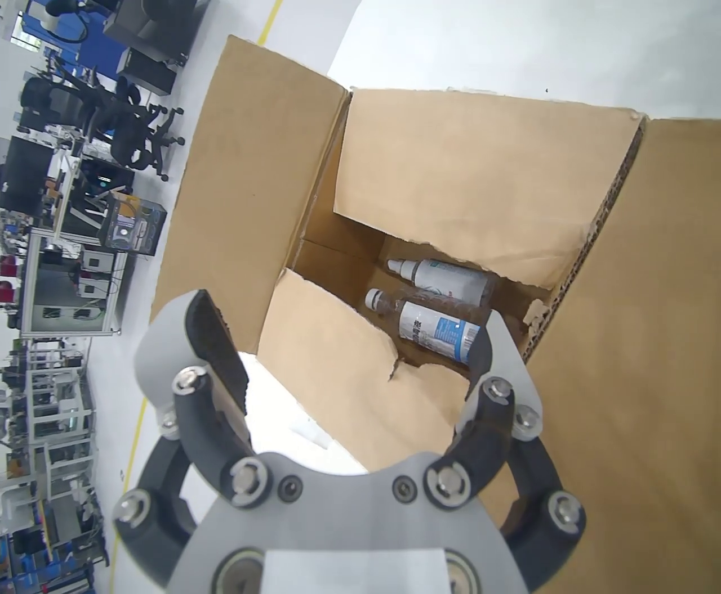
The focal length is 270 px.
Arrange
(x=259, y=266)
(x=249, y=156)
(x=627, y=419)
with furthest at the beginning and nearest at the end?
(x=259, y=266) → (x=249, y=156) → (x=627, y=419)

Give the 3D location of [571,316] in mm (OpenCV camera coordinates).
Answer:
(125, 10, 148)

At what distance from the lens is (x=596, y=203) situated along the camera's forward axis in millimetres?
149

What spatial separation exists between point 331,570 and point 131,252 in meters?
3.184

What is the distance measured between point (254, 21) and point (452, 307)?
2.739m

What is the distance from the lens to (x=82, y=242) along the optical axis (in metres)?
2.443

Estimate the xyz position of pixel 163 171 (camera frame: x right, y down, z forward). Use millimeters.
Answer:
(-1851, -1265, 2563)

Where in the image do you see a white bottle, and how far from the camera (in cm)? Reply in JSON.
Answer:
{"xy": [452, 282], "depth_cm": 31.3}

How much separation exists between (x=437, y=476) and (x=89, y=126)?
332.3 centimetres

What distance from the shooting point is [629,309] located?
128mm

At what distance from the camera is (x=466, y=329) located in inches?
10.78

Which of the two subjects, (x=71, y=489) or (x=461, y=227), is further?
(x=71, y=489)

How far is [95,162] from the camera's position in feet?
9.553

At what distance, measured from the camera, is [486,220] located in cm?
20.1

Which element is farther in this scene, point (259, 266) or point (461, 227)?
point (259, 266)

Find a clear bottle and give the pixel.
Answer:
(435, 331)

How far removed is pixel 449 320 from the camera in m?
0.286

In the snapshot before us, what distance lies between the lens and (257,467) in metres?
0.059

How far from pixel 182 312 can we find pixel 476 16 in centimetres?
53.1
